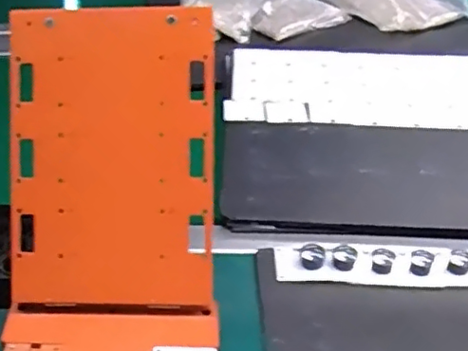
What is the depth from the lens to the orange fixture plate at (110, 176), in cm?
47.7
